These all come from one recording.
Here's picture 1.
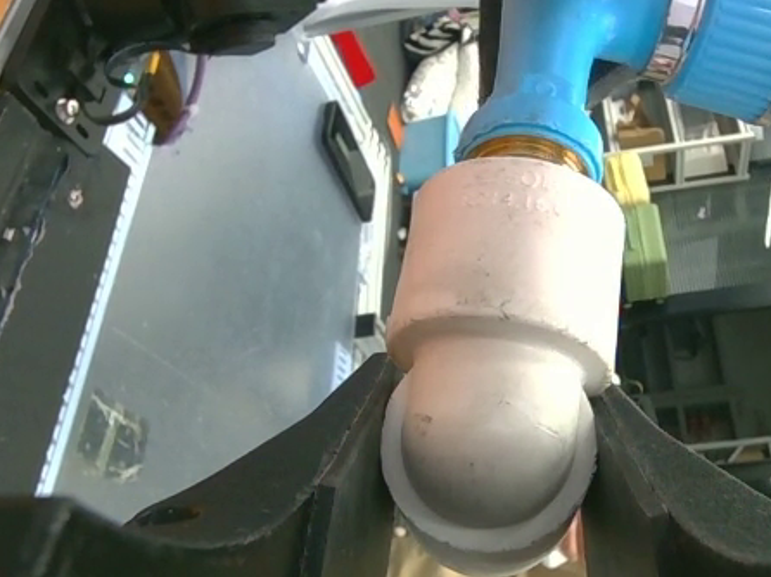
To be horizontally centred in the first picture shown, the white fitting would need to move left.
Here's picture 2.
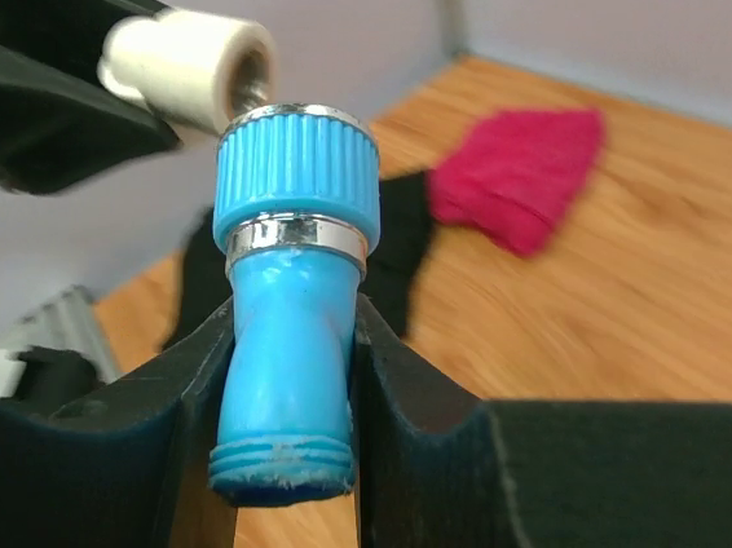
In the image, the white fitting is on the left.
